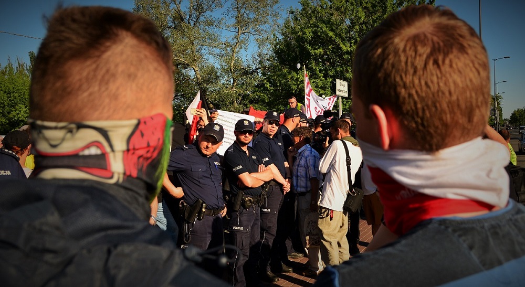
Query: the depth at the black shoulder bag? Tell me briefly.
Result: It's 4.86 metres away.
